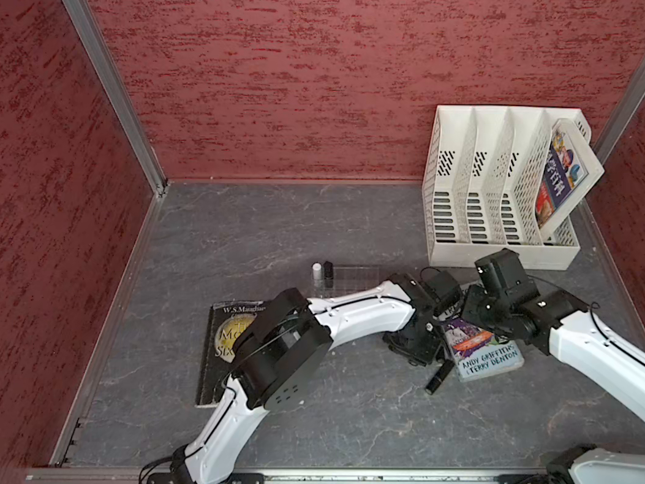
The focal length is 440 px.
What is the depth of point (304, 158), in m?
1.216
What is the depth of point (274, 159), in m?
1.217
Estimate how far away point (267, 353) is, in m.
0.551
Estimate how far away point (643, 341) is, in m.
1.001
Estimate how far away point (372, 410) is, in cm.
85.6
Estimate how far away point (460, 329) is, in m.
0.936
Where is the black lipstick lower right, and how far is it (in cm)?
(432, 386), 86.7 cm
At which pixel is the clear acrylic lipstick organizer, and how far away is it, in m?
(346, 282), 1.012 m
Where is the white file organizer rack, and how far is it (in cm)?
(481, 173), 117.7 cm
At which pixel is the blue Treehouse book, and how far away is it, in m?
(478, 353), 0.901 m
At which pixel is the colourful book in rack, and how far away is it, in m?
(566, 169), 0.970 m
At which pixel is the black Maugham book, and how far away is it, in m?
(223, 320), 0.948 m
